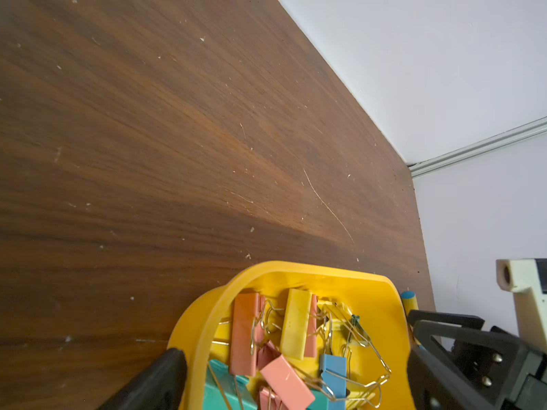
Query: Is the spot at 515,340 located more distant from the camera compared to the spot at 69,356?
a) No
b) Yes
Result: b
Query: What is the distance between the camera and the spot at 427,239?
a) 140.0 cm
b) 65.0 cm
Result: b
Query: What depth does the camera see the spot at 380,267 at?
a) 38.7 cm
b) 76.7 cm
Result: a
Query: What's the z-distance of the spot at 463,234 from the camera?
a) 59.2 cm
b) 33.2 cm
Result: a
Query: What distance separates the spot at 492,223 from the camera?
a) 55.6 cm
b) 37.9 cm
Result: a
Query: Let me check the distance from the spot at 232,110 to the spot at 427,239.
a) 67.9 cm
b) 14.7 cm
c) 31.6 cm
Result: a
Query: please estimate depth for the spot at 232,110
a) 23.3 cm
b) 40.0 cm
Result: a
